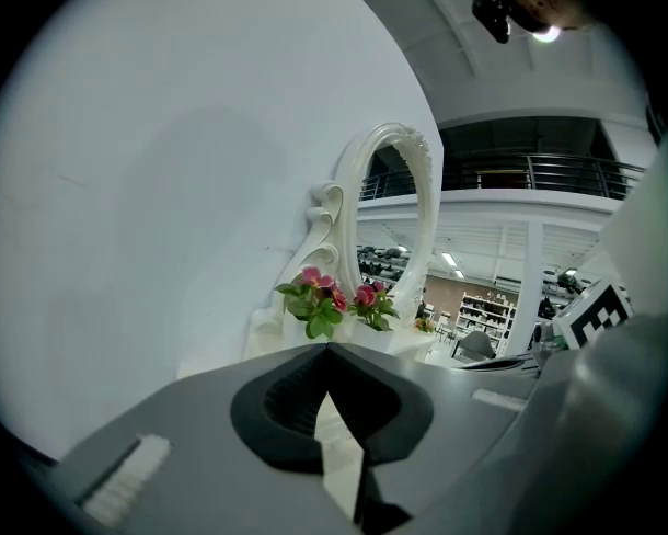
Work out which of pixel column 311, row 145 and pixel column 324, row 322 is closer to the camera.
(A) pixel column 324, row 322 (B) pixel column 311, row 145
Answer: A
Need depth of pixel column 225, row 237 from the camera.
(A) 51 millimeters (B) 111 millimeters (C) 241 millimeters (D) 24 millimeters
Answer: C
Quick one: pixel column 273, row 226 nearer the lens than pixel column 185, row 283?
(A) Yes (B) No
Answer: B
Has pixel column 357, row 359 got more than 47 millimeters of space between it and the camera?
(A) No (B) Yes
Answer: B
